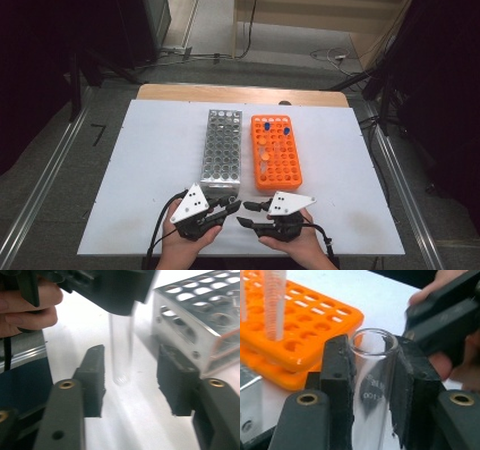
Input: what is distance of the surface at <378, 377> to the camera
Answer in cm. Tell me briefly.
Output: The depth is 9.2cm.
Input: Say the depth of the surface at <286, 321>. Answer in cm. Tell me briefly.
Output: The depth is 26.4cm.
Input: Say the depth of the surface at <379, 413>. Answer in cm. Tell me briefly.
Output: 9.8cm, roughly.
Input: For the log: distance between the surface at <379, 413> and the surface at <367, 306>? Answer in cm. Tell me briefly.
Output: Around 34.9cm.
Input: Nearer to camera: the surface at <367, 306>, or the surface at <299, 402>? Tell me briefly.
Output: The surface at <299, 402> sits closer.
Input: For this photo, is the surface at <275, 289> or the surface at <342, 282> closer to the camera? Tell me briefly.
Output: The surface at <275, 289> is closer.
